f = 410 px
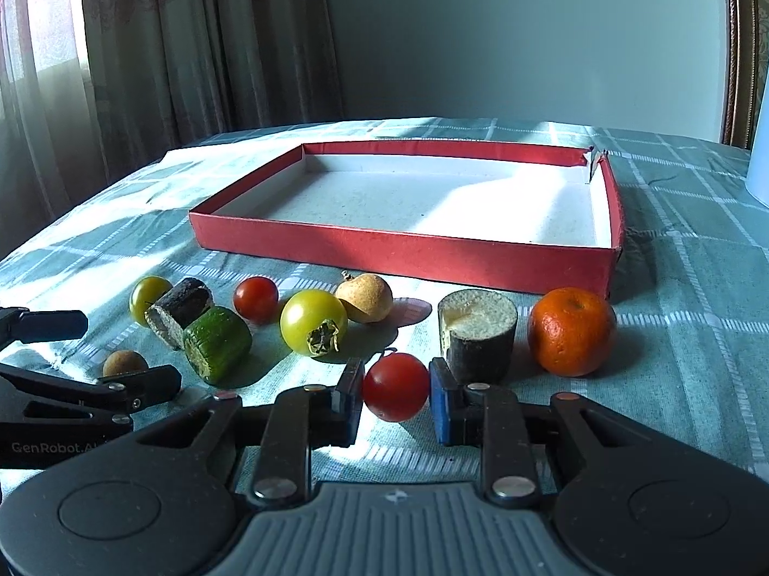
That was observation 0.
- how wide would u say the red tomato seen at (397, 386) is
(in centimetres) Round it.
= 2
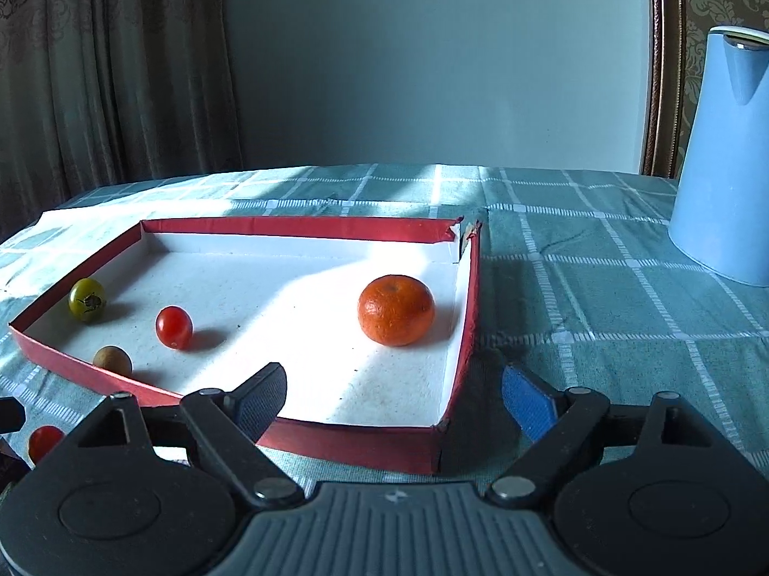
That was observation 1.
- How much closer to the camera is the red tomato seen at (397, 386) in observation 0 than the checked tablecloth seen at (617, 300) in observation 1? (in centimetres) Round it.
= 14
